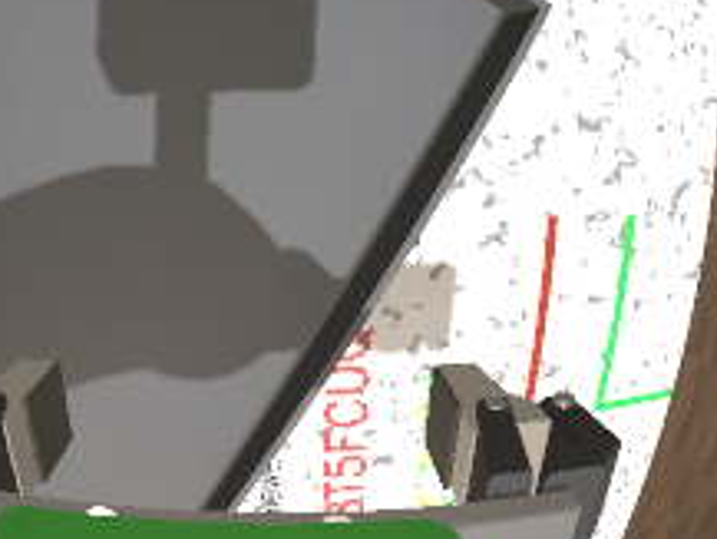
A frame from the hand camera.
**Can you tell me which is farther away, the surface at (579,104) or the tray at (107,133)?**
the surface at (579,104)

**How far away does the surface at (47,90) sit from the point where this was shot?**
around 0.135 m

**How much distance separates the camera from the surface at (332,362)?**
around 0.151 m

**Looking at this photo, what's the depth of the surface at (679,97)?**
around 0.168 m

